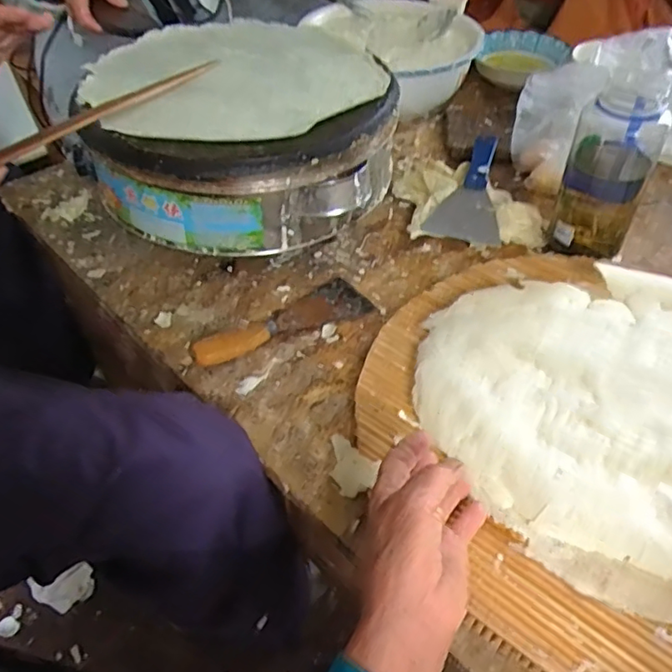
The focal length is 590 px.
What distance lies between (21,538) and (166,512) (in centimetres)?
10.5

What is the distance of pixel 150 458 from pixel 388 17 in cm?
90.7

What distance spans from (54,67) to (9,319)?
45.7 cm

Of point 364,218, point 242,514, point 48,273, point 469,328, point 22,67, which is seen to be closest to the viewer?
point 242,514

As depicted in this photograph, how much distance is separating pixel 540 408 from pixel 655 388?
10.7 cm

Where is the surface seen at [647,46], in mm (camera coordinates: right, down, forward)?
(397, -369, 747)

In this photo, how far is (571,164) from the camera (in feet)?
2.148

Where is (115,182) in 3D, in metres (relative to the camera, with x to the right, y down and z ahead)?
(-0.246, -0.171, 0.653)

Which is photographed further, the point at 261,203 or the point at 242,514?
the point at 261,203

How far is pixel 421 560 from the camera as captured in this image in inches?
13.33

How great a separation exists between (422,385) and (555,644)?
0.744 ft

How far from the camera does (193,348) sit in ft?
1.989

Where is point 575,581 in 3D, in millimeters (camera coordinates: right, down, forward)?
(171, 175, 418)

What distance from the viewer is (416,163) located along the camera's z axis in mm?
863

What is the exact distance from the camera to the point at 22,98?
1.268 metres

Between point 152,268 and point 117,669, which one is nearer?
point 152,268

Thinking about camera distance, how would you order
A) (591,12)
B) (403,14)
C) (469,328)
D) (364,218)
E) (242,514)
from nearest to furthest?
1. (242,514)
2. (469,328)
3. (364,218)
4. (403,14)
5. (591,12)

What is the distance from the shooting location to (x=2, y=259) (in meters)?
0.809

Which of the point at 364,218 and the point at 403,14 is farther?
the point at 403,14

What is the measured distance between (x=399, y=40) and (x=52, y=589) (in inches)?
39.94

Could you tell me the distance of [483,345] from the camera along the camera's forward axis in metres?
0.563

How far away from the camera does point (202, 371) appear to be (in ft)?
1.914

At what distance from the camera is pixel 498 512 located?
1.480 feet
